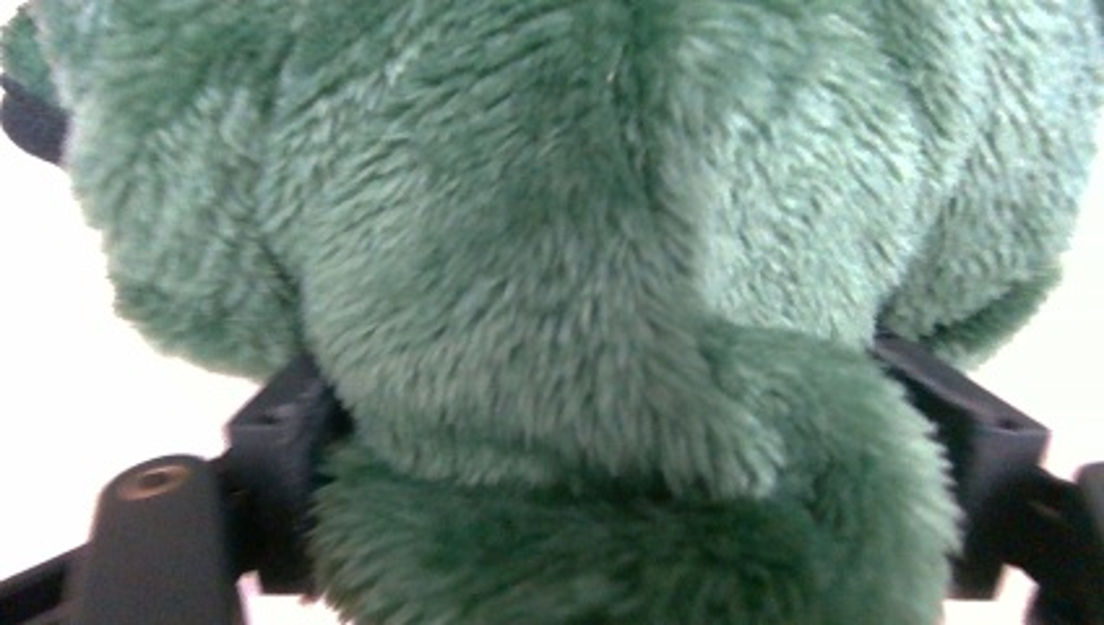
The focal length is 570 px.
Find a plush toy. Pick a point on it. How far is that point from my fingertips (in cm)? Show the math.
Where the fingertips would meet: pixel (600, 350), depth ≈ 11.4 cm
Plush toy: pixel (584, 214), depth ≈ 6.6 cm
Forward = object depth - fingertip depth = 6.6 - 11.4 = -4.8 cm
Right of the fingertips ≈ -0.6 cm
Down from the fingertips ≈ -1.9 cm
Straight-line distance = sqrt(forward^2 + right^2 + down^2) = sqrt((-4.8)^2 + (-0.6)^2 + (-1.9)^2) = 5.2 cm
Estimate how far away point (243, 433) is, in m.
0.068
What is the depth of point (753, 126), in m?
0.067
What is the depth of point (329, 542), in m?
0.067
